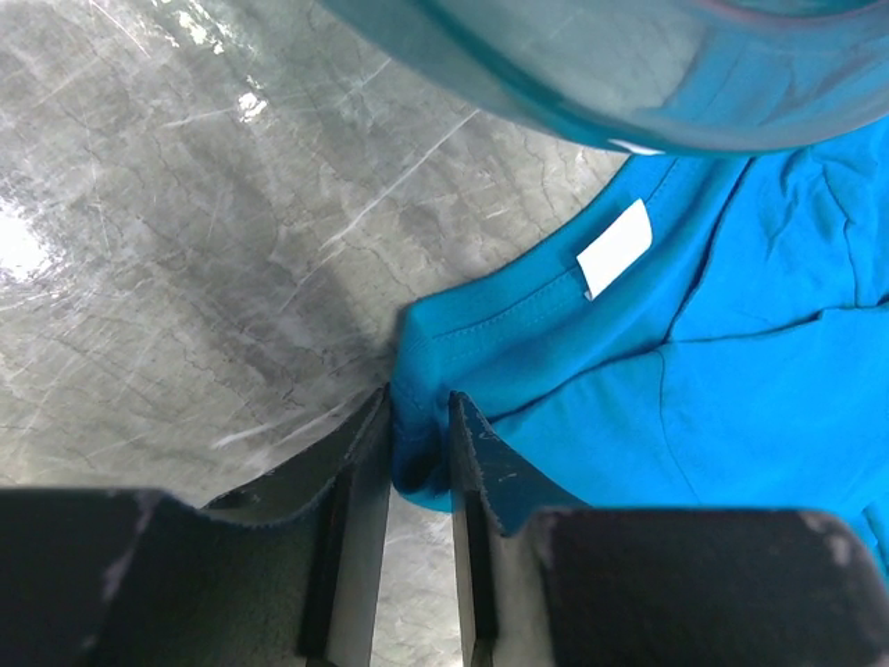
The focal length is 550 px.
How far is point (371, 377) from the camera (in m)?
0.151
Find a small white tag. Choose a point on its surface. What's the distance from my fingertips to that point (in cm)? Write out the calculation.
Where the fingertips would meet: pixel (420, 401), depth ≈ 14.9 cm
Small white tag: pixel (625, 242), depth ≈ 16.4 cm
Forward = object depth - fingertip depth = 16.4 - 14.9 = 1.5 cm
Right of the fingertips ≈ 6.1 cm
Down from the fingertips ≈ -4.6 cm
Straight-line distance = √(forward² + right² + down²) = √(1.5² + 6.1² + (-4.6)²) = 7.8 cm
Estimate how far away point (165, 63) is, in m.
0.106
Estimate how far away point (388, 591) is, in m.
0.183
